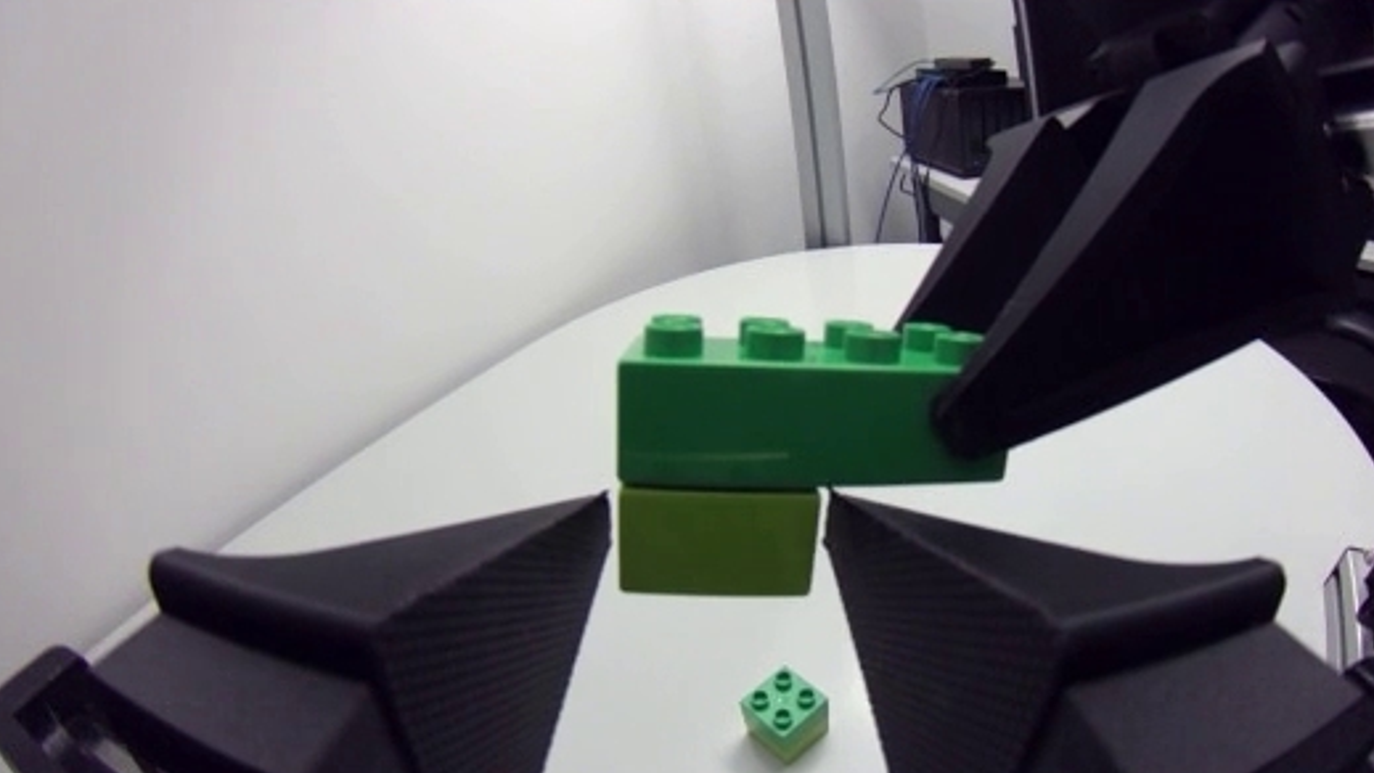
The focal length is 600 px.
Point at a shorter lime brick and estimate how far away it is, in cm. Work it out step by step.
Pixel: (718, 541)
Edges: (618, 539), (814, 547)
Size in the image = sqrt((814 - 618)**2 + (547 - 539)**2) = 196 px
Physical size ~ 3.1 cm
Depth = focal length * physical size / size in the image = 600 * 3.1 / 196 = 9.5 cm
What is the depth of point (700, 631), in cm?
34.6
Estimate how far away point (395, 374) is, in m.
0.64
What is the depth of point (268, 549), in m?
0.45
